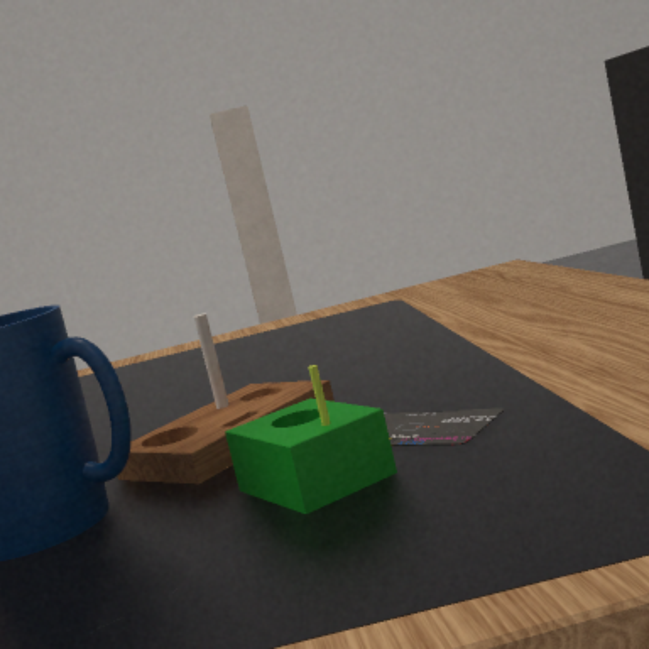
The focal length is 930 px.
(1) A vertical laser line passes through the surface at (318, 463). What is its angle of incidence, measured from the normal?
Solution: 90 degrees
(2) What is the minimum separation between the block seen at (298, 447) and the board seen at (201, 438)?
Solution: 37 millimetres
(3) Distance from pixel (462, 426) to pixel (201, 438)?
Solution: 145 millimetres
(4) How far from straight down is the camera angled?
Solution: 81 degrees
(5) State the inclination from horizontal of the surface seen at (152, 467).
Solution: 90 degrees
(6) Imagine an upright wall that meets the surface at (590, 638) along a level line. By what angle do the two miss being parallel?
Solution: 0 degrees
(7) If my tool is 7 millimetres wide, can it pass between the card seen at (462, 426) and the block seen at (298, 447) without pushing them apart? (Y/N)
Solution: Y
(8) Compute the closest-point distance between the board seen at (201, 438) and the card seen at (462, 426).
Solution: 41 millimetres
